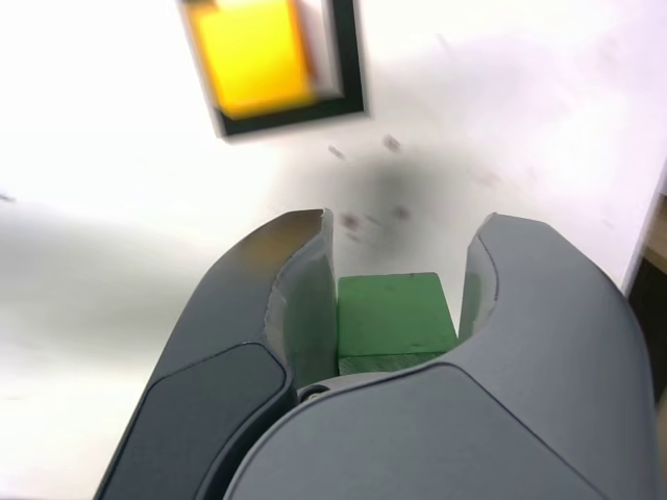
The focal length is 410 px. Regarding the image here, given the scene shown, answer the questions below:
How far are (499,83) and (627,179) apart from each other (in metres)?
0.140

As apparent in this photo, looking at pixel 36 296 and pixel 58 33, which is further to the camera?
pixel 36 296

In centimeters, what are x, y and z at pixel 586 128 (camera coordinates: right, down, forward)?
(18.2, -8.7, 28.6)

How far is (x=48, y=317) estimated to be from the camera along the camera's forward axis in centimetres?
32.9

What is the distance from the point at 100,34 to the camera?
0.740 ft

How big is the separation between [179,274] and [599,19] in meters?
0.334

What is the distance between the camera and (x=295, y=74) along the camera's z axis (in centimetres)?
21.3

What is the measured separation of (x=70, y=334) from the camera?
13.44 inches

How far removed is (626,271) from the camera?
36.3 centimetres

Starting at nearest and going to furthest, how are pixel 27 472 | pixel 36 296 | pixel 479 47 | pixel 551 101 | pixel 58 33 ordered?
pixel 58 33, pixel 479 47, pixel 551 101, pixel 36 296, pixel 27 472

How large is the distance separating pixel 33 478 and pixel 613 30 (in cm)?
66.9

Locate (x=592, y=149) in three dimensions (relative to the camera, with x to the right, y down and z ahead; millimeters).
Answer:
(192, -74, 296)

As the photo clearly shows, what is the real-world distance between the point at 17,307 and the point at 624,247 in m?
0.507

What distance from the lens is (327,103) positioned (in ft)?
0.851

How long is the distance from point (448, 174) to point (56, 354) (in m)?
0.361

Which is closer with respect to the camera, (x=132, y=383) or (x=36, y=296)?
(x=36, y=296)

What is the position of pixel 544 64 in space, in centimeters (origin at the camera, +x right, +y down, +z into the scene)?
(13.8, -12.0, 25.9)

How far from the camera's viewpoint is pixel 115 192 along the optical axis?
277mm

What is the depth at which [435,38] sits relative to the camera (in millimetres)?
245

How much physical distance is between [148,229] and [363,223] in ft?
0.519

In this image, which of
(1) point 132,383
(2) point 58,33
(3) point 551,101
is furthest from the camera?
(1) point 132,383

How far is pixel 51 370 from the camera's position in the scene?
361 mm

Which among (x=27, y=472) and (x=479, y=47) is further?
(x=27, y=472)
